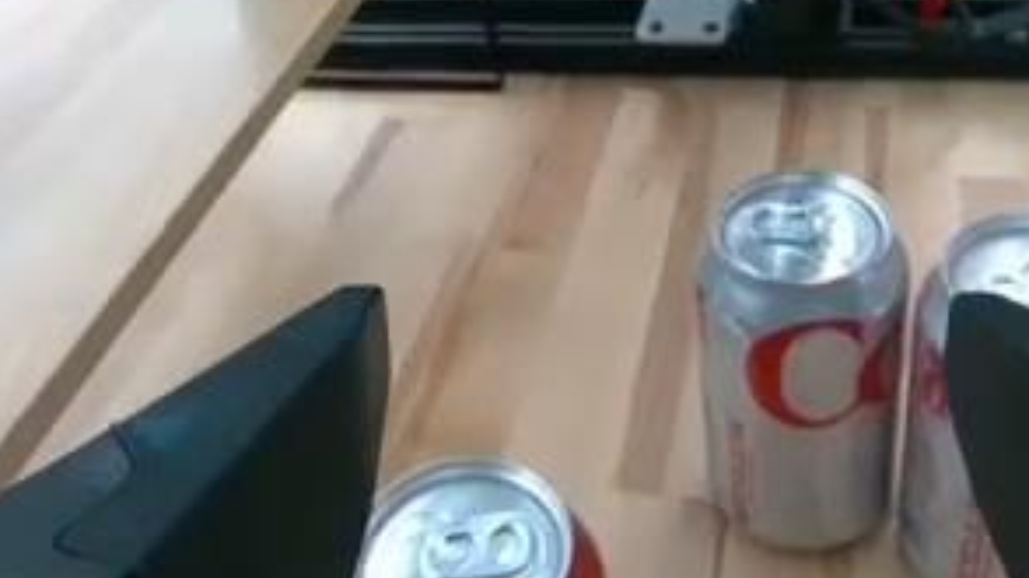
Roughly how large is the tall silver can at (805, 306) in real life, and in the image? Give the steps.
Physical size ≈ 12.7 cm
Opposite edges: (805, 173), (805, 548)
Apparent size = 548 − 173 = 375 px
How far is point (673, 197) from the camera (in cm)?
55.2
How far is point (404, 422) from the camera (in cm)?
45.6
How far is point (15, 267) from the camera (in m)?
0.331
